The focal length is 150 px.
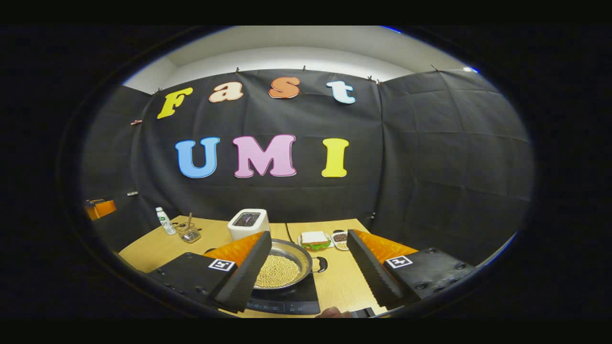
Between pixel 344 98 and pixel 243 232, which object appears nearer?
pixel 243 232

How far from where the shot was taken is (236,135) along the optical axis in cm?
72.0

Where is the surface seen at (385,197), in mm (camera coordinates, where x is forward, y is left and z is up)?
(871, -533, -108)

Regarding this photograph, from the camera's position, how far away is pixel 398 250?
0.269ft

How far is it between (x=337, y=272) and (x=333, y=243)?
0.18m

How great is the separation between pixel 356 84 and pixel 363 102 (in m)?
0.19

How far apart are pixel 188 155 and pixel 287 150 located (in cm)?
69.2

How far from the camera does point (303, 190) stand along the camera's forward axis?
843 mm

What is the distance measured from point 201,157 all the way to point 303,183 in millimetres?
686

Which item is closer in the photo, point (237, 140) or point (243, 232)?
point (243, 232)

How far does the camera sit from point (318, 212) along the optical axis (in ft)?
2.91

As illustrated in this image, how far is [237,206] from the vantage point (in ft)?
2.66

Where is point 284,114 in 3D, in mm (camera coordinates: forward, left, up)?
(729, 127, 446)

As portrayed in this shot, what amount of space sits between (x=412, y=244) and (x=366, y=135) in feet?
2.88

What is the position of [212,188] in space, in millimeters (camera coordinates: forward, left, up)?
(760, 591, -32)

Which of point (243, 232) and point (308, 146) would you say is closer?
point (243, 232)

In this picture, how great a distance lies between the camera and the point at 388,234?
82.7 centimetres

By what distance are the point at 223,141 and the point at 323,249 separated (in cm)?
82.9

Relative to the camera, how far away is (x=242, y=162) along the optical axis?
0.76 m

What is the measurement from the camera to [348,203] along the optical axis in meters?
0.90

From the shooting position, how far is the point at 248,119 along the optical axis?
706mm
